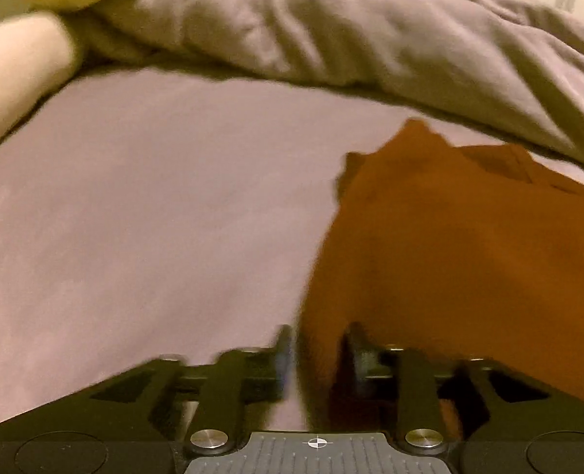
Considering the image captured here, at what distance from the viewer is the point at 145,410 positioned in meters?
0.067

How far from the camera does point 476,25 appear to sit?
0.307m

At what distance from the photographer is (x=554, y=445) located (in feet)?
0.152

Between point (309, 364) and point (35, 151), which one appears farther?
point (35, 151)

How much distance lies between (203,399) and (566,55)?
465 mm

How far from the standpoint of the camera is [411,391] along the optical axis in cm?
7.5

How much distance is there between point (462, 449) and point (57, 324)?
0.675 feet

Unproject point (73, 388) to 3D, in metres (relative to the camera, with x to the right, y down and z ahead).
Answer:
(-0.113, 0.076, 0.149)

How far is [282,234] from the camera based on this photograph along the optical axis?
0.229 metres

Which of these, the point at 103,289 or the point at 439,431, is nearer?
the point at 439,431

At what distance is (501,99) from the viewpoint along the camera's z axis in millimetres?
306

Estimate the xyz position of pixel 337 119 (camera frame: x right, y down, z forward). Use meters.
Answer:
(0.042, -0.112, 0.334)

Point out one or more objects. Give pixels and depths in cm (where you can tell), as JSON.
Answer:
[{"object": "rust-orange garment", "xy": [509, 274]}, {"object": "mauve bed sheet", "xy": [119, 240], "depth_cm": 22.2}]

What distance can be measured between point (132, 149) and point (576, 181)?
421 millimetres

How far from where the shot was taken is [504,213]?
0.215 meters

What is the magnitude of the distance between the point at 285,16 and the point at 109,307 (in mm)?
348

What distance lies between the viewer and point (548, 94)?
28.6 cm

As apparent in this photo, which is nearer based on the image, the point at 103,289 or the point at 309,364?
the point at 309,364
